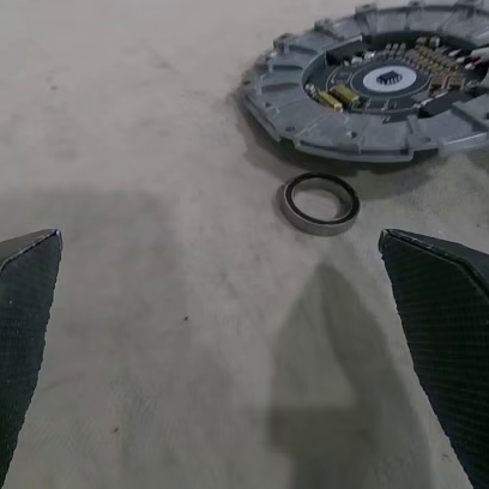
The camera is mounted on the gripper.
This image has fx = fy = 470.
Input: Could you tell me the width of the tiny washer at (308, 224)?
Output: Just about 21 millimeters.
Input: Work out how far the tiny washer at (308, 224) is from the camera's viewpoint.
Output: Somewhere near 123 millimeters.
